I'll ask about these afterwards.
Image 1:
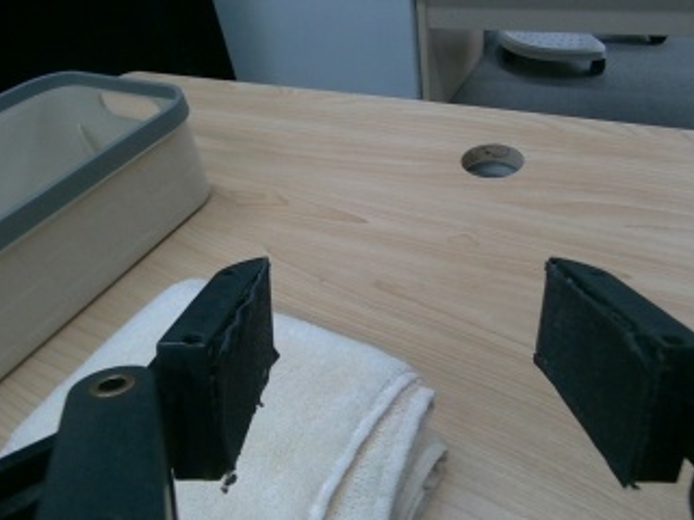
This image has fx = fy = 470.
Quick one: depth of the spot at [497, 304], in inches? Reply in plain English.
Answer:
Somewhere near 10.7 in.
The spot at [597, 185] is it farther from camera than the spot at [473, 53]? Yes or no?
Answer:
no
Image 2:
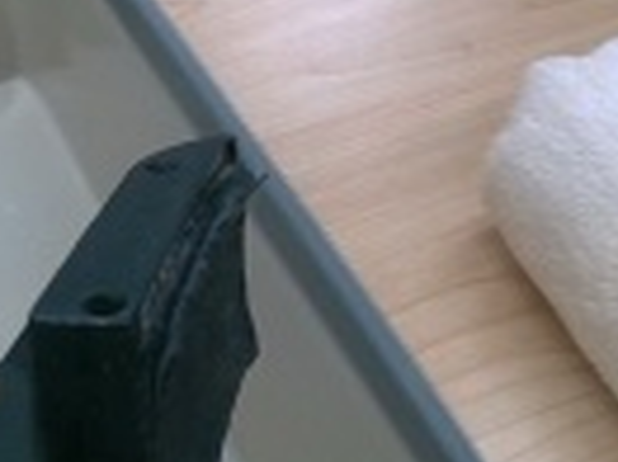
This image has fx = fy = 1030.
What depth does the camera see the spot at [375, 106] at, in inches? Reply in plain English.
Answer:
13.2 in or so.
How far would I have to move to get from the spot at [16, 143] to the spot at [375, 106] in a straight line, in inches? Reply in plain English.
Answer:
Somewhere around 4.4 in.
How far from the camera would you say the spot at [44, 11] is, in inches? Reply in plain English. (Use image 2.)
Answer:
It's roughly 11.5 in from the lens.
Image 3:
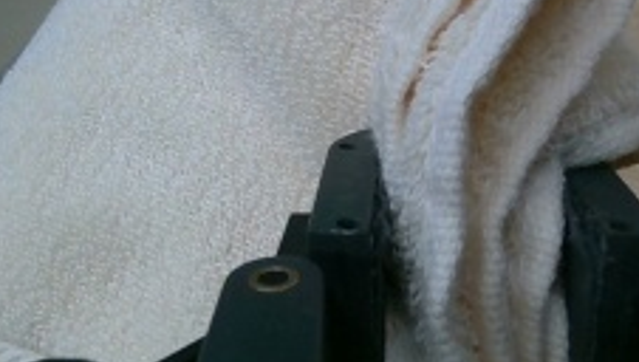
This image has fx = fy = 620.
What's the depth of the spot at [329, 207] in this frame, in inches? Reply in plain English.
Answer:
3.1 in from the camera.
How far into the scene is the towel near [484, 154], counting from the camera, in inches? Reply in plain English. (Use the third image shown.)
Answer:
Estimated at 3.1 in.
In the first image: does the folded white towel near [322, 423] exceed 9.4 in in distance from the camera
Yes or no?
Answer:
no
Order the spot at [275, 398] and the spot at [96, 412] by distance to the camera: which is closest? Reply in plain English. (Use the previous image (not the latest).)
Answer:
It's the spot at [96, 412].
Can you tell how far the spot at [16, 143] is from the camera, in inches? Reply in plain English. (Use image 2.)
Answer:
Its depth is about 12.1 in.
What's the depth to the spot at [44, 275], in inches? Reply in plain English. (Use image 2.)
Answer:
11.0 in or so.
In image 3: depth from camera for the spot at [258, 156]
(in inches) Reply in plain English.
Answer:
It's about 4.4 in away.
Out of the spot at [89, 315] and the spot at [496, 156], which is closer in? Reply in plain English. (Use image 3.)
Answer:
The spot at [496, 156] is closer to the camera.
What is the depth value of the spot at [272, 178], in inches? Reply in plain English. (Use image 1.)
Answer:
The spot at [272, 178] sits about 16.1 in away.
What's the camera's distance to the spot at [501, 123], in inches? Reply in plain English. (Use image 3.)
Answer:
It's 3.1 in away.
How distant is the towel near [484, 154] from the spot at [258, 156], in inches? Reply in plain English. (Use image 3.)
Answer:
Best guess: 1.8 in.
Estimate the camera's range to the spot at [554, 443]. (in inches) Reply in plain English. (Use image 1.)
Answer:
Roughly 8.3 in.
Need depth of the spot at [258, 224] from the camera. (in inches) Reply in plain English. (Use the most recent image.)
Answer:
Depth: 4.3 in.
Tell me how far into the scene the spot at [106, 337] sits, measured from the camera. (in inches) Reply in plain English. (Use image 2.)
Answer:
Its depth is about 2.8 in.
